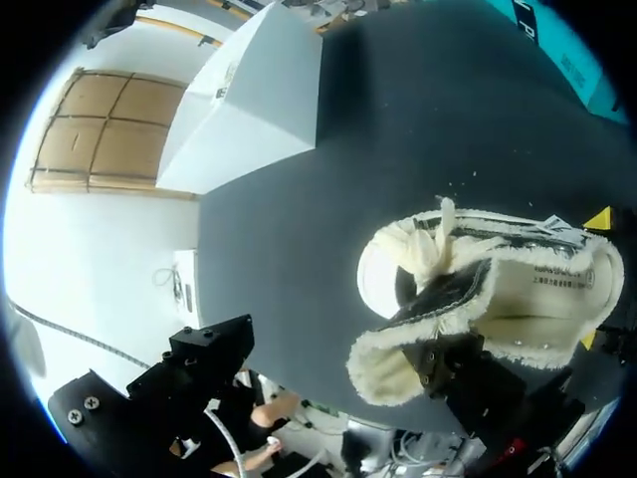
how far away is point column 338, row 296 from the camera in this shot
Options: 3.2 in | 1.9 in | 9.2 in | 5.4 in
9.2 in
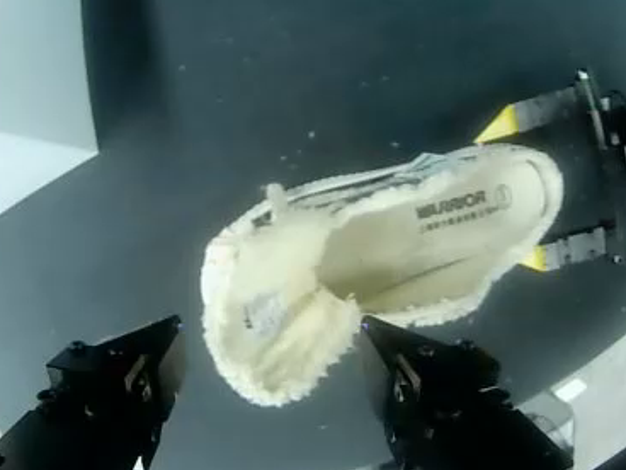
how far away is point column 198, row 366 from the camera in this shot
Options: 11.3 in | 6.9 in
11.3 in
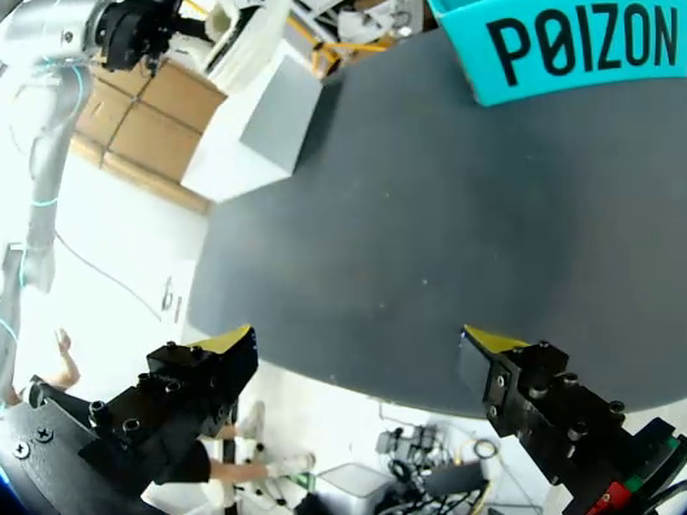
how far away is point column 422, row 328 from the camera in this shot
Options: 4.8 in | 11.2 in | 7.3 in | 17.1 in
11.2 in
